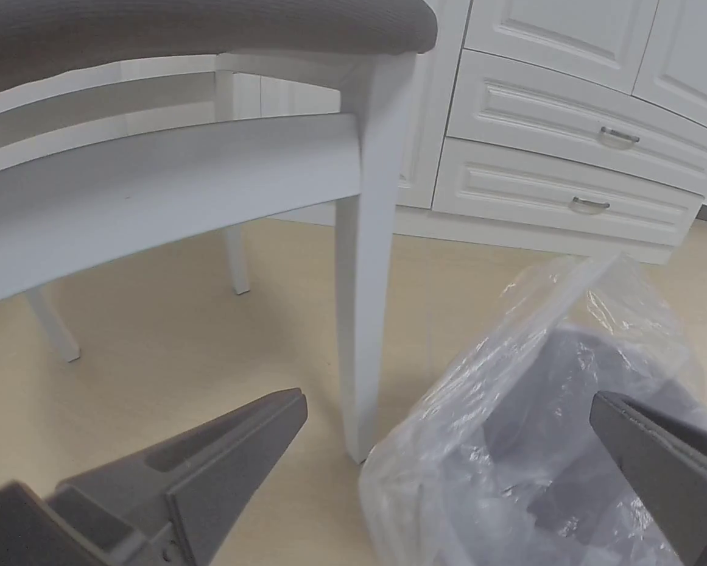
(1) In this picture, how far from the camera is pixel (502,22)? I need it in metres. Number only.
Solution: 0.418
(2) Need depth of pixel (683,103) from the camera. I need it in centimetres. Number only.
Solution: 38.5
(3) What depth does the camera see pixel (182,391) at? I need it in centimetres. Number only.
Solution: 44.7
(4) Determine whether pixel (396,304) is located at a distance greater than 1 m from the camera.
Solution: no
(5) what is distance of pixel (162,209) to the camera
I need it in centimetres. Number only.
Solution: 10.7
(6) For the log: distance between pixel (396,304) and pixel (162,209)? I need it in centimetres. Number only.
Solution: 51.4
